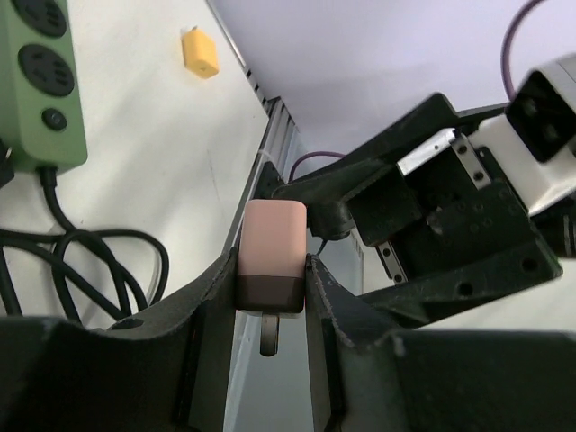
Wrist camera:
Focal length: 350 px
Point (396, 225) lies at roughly 9 in from the camera.
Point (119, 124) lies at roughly 13 in from the camera.
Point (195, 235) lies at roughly 16 in from the camera.
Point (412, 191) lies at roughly 9 in from the camera.
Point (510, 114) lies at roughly 8 in from the camera.
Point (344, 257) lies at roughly 36 in from the camera.
